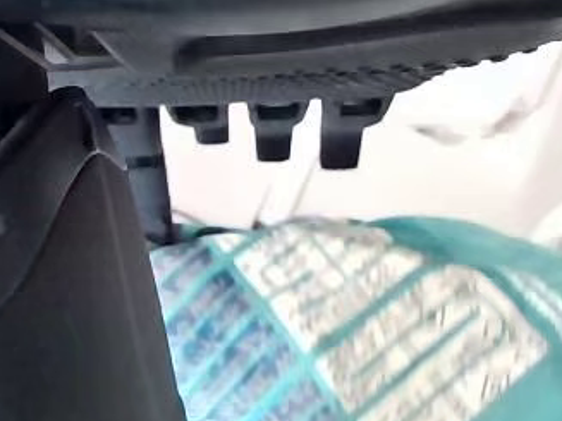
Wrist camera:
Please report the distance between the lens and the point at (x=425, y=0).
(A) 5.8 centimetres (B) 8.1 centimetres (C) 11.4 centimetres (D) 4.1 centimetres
(A)
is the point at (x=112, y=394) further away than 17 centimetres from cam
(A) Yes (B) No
(B)
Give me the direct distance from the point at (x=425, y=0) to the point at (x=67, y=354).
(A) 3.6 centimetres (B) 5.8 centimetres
(B)
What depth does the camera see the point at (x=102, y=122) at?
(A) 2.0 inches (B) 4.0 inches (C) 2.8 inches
(C)
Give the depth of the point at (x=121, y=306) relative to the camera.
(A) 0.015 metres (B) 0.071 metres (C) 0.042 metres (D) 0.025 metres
(B)
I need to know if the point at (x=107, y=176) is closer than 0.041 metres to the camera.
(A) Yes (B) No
(B)
